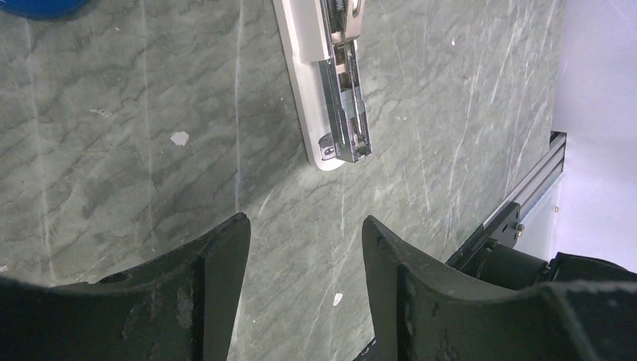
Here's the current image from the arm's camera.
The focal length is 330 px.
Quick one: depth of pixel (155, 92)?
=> Looks like 0.131 m.
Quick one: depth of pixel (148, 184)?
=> Looks like 0.137 m.
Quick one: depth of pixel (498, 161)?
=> Looks like 0.368 m.
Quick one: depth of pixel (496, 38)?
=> Looks like 0.300 m.
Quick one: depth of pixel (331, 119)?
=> Looks like 0.169 m.
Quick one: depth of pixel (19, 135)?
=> Looks like 0.108 m.
